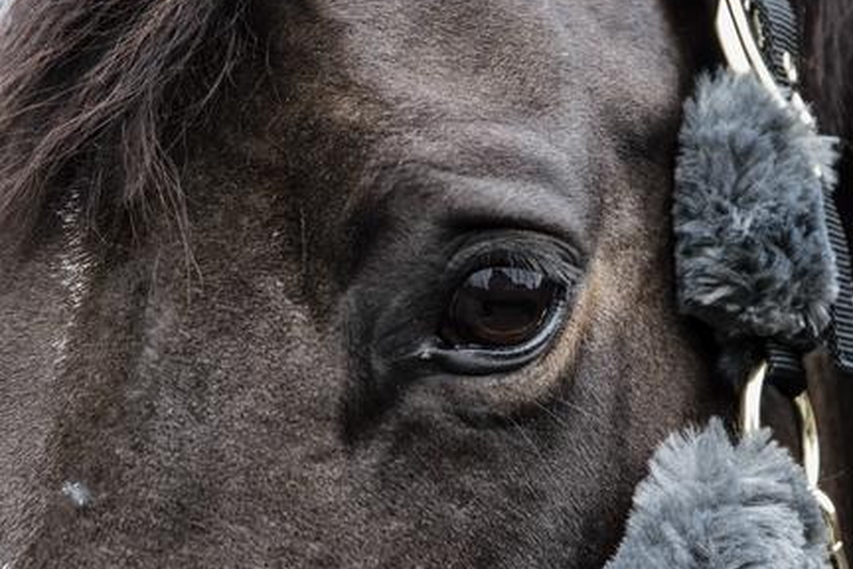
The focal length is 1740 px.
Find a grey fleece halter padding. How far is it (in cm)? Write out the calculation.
Position in the image: (753, 214)
Edge pixels: (729, 72), (771, 336)
Size in pixels = sqrt((771 - 729)**2 + (336 - 72)**2) = 267 px
True size ~ 9.0 cm
Distance = focal length * true size / size in pixels = 1740 * 9.0 / 267 = 58.7 cm
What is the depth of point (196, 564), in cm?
52.2
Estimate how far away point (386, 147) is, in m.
0.54
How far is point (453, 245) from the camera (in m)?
0.55
